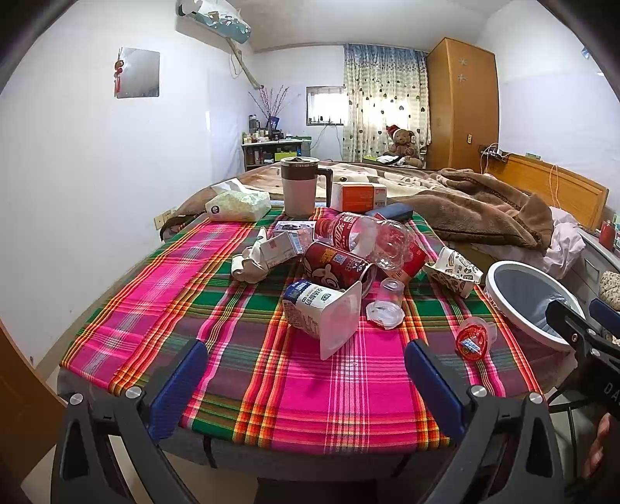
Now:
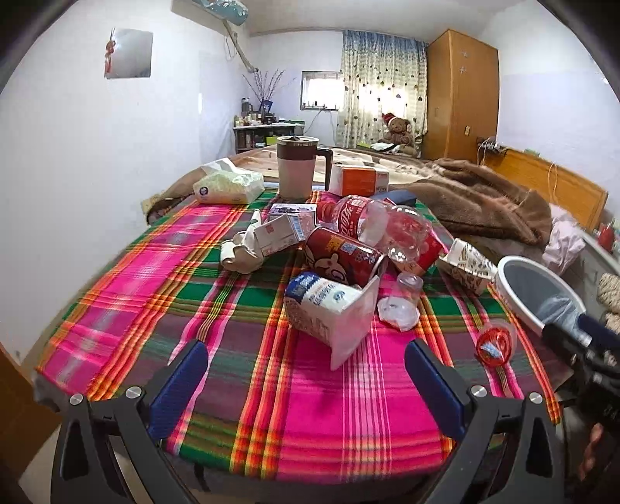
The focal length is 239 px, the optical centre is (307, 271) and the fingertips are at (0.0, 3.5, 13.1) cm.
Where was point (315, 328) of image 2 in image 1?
[308, 326]
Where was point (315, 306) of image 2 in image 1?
[306, 306]
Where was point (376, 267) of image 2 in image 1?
[363, 275]
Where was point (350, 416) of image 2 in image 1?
[335, 397]
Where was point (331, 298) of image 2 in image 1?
[319, 299]
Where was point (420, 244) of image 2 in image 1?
[404, 253]
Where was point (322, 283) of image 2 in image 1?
[313, 287]
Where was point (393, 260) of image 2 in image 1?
[382, 269]
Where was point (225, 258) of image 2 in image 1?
[235, 270]
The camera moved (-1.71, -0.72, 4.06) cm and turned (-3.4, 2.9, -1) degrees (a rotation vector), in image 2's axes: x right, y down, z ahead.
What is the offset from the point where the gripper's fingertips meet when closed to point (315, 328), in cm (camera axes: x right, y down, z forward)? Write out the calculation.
In image 1: (308, 326)
Lens distortion: small
With the camera's turn undone = (308, 326) rotated by (3.4, -2.9, 1) degrees = (295, 311)
Parallax in x = 295 - 315 = -20 px
Pixels from centre = 295 - 307 = -12 px
Depth = (focal length * move right - pixels from centre * move ahead) / parallax = (239 * (-1.71) - (-12) * 4.06) / (-20) = (-408.69 - (-48.72)) / (-20) = -359.97 / (-20) = 18.0 cm
Right of the camera = (x - centre x) * depth / focal length = (315 - 307) * 18.0 / 239 = 0.6 cm
Down from the camera = (y - centre y) * depth / focal length = (328 - 271) * 18.0 / 239 = 4.3 cm
Offset = (right, down, depth) - fingertips = (0.6, 4.3, 18.0) - (0.0, 3.5, 13.1) = (0.6, 0.8, 4.9) cm
Between the fingers? no
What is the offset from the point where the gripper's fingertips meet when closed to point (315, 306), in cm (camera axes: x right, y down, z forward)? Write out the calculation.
In image 1: (306, 306)
Lens distortion: small
With the camera's turn undone = (306, 306) rotated by (3.4, -2.9, 1) degrees = (293, 292)
Parallax in x = 293 - 315 = -22 px
Pixels from centre = 293 - 307 = -14 px
Depth = (focal length * move right - pixels from centre * move ahead) / parallax = (239 * (-1.71) - (-14) * 4.06) / (-22) = (-408.69 - (-56.84)) / (-22) = -351.85 / (-22) = 16.0 cm
Right of the camera = (x - centre x) * depth / focal length = (315 - 307) * 16.0 / 239 = 0.5 cm
Down from the camera = (y - centre y) * depth / focal length = (306 - 271) * 16.0 / 239 = 2.3 cm
Offset = (right, down, depth) - fingertips = (0.5, 2.3, 16.0) - (0.0, 3.5, 13.1) = (0.5, -1.2, 2.9) cm
Between the fingers? no
